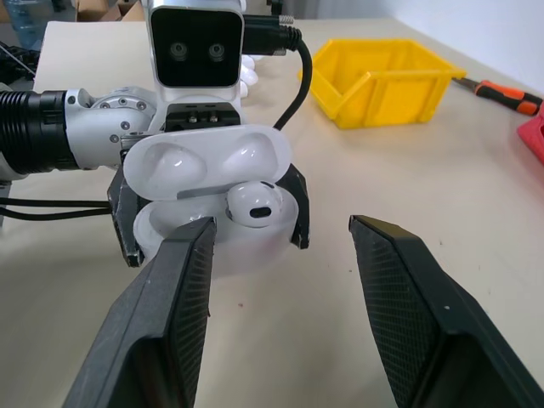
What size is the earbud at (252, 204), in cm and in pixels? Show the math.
Real size ≈ 1.8 cm
Edges: (227, 204), (281, 204)
Apparent size = 281 − 227 = 54 px
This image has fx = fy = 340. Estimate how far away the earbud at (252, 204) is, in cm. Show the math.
Depth = focal length × real size / apparent size = 340 × 1.8 / 54 = 11.3 cm
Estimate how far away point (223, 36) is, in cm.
15.1
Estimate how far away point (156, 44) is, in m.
0.149
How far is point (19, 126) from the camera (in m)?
0.214
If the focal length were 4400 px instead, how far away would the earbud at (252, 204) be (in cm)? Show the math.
Depth = focal length × real size / apparent size = 4400 × 1.8 / 54 = 146.7 cm
